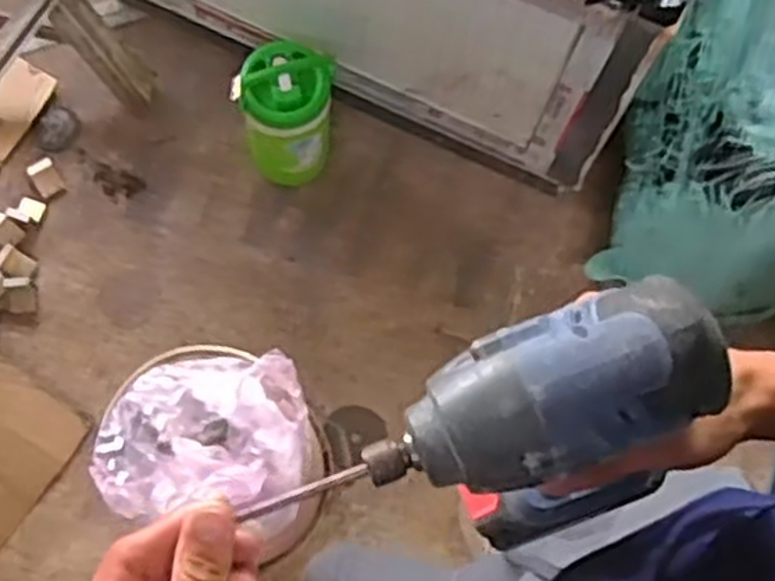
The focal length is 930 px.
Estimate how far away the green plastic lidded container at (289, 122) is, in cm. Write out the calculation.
Edges: (284, 40), (285, 186)
Physical size ≈ 23.0 cm
Size in pixels = sqrt((285 - 284)^2 + (186 - 40)^2) = 146 px
Distance from the camera = focal length * physical size / size in pixels = 930 * 23.0 / 146 = 146.5 cm
